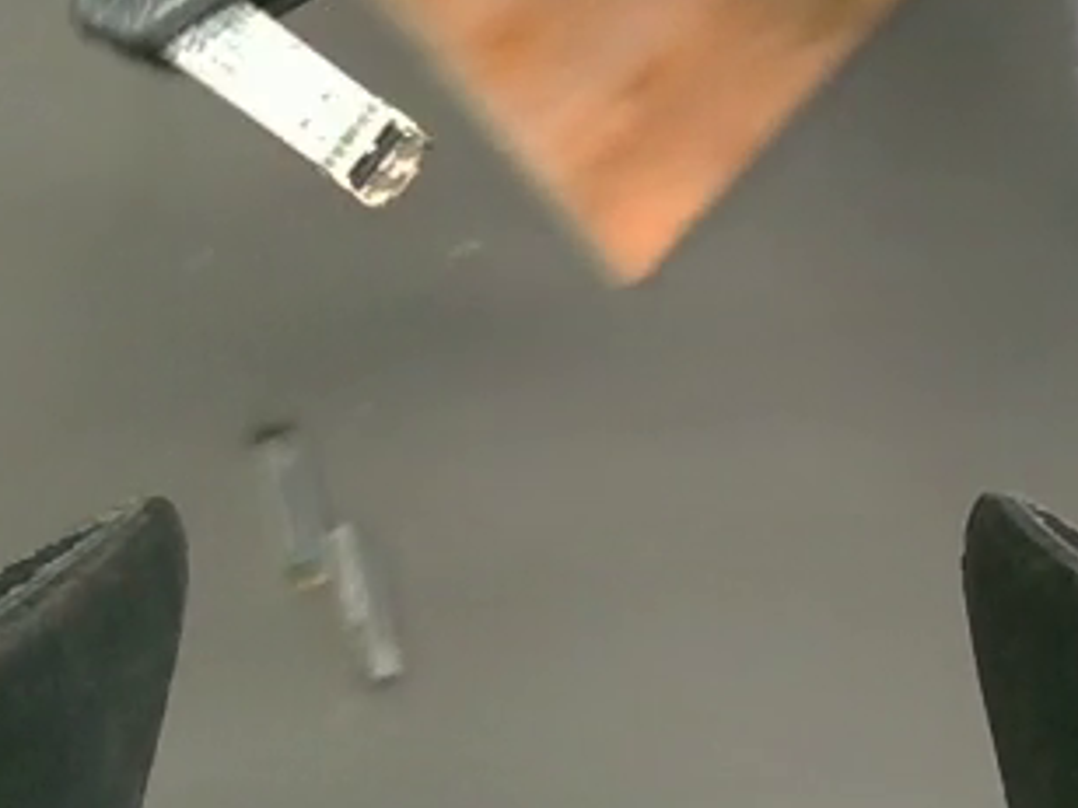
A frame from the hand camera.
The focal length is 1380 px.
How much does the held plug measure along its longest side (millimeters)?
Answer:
Looks like 39 mm.
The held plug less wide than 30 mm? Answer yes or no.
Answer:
yes
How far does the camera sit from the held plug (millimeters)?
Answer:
Estimated at 203 mm.
